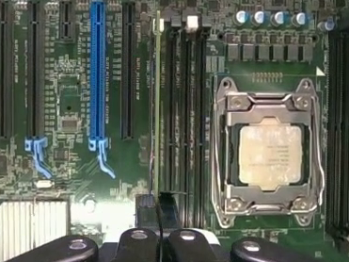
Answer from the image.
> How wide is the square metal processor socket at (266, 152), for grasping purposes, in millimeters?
44 millimeters
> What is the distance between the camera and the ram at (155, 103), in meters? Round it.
0.25 meters
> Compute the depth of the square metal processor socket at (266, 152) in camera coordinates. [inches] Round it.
10 inches
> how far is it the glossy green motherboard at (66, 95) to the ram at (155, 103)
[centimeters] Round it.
6 centimeters
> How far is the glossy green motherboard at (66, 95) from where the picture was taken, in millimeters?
249 millimeters
